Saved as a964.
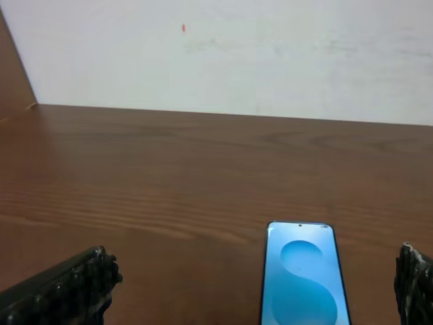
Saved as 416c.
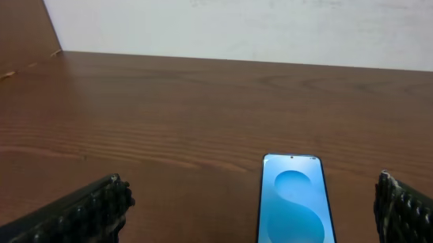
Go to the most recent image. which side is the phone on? right
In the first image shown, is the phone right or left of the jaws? right
